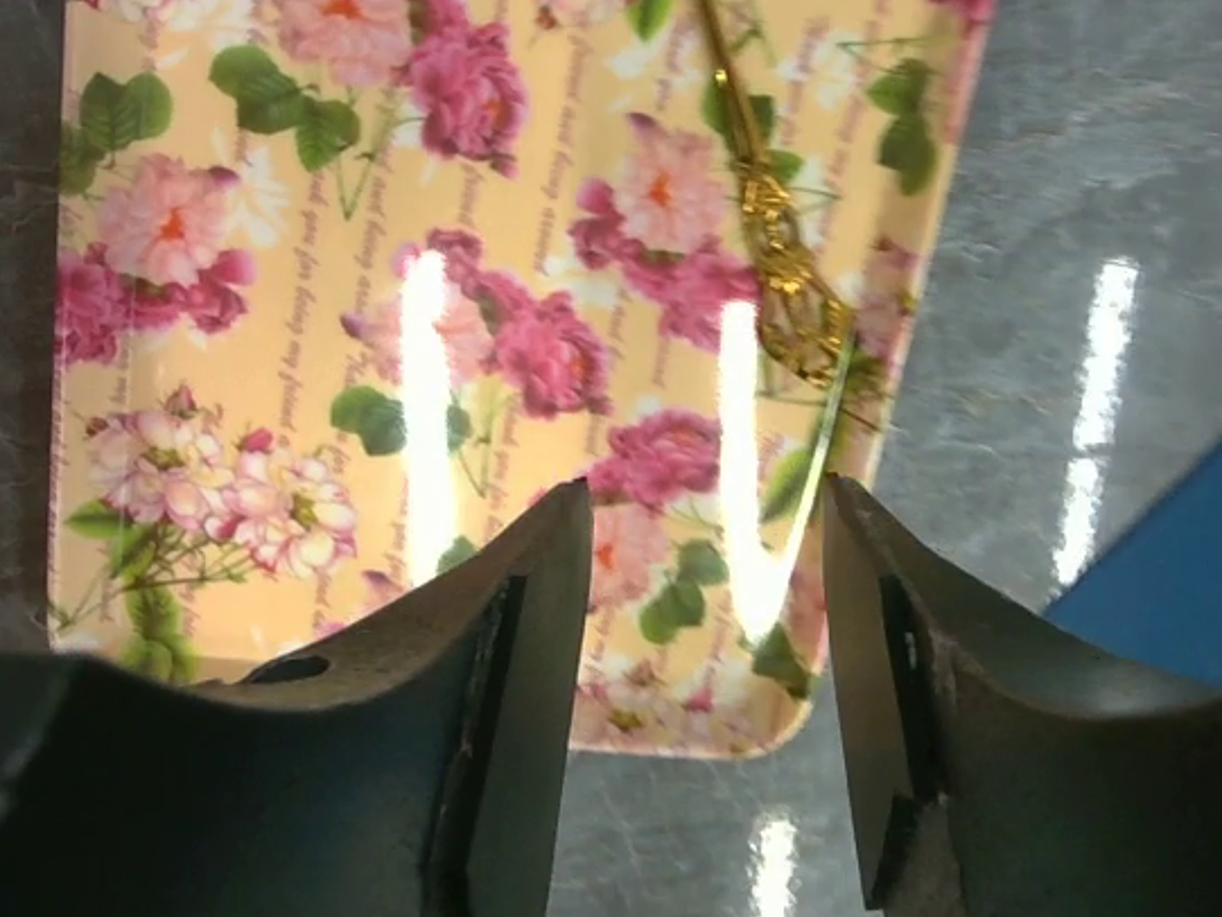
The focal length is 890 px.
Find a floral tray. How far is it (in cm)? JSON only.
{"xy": [274, 299], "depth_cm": 23.0}
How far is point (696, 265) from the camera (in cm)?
24.6
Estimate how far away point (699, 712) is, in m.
0.280
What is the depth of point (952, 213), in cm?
25.8
